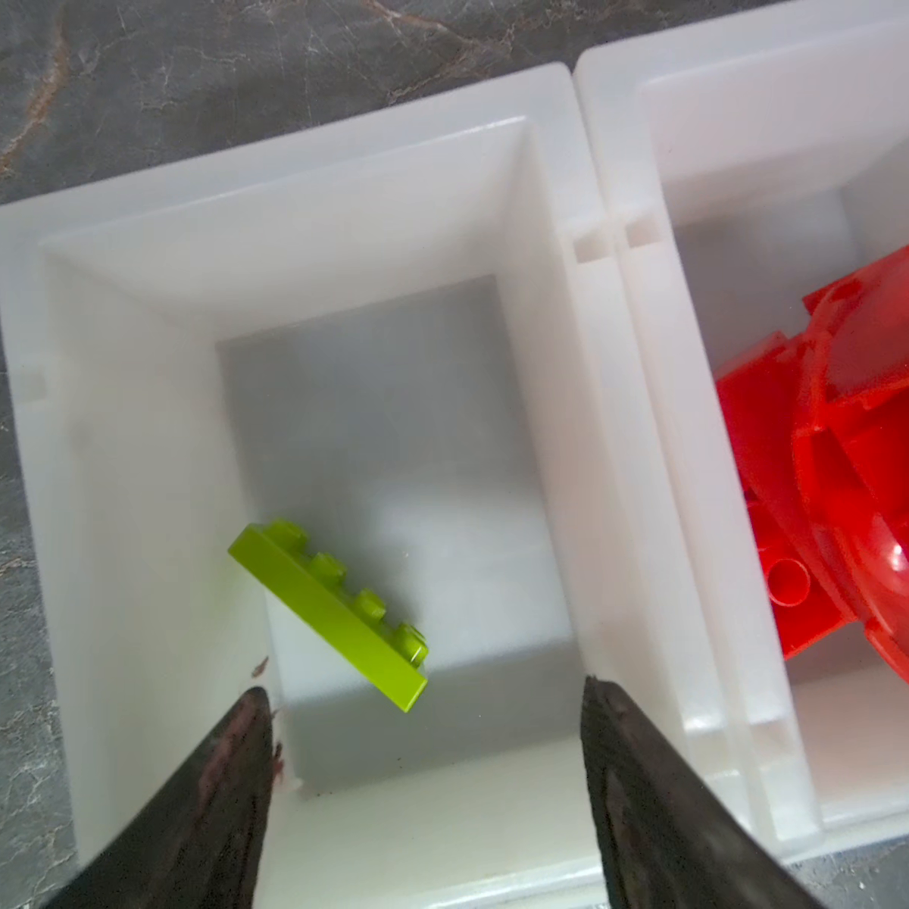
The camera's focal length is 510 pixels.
**Left or right of the gripper: the lime green brick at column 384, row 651?**
left

**Along the approach vector, what's the offset from the TCP to the lime green brick (mm)? A rough figure will do. Number only.**
37

